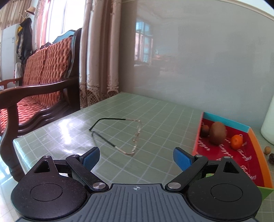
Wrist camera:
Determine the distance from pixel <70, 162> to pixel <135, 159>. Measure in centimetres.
16.8
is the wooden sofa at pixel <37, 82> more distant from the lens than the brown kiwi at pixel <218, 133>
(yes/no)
yes
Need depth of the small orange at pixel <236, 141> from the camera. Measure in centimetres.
24.9
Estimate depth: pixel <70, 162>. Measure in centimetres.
8.0
